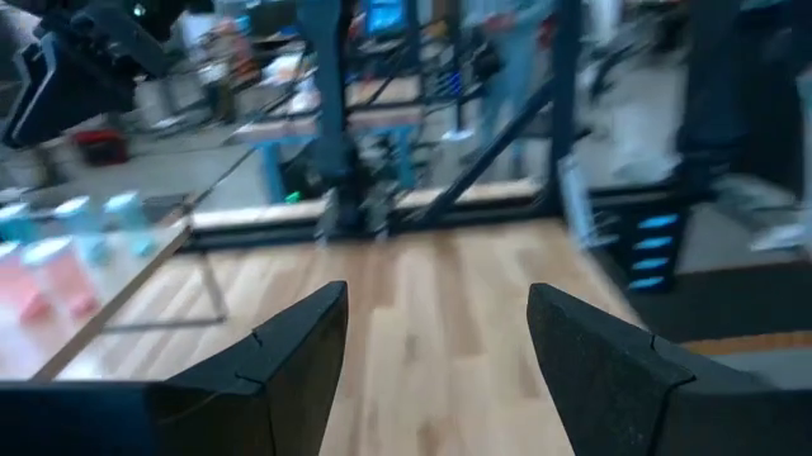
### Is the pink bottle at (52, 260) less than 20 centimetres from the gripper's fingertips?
no

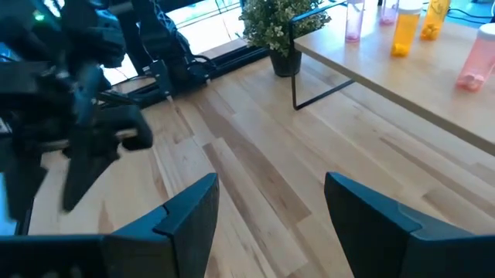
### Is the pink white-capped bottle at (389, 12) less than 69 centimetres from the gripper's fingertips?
yes

